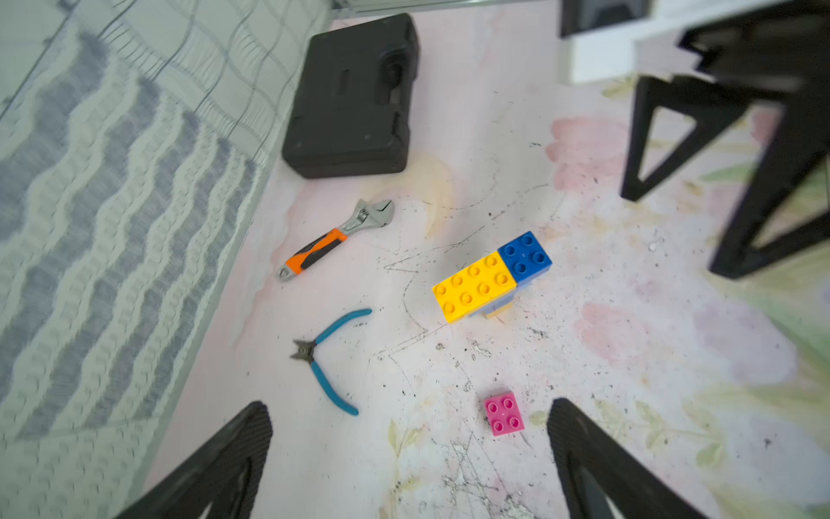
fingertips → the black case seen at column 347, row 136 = 38.0 centimeters
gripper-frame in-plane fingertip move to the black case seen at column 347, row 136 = 8.6 centimeters left, then 4.1 centimeters up
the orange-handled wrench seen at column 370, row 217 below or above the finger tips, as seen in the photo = above
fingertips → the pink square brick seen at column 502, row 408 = 24.3 centimeters
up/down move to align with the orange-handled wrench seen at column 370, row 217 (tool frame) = 5.8 centimeters down
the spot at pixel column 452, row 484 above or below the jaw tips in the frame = below
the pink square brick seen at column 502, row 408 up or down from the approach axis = down
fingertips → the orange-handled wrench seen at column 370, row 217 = 34.2 centimeters
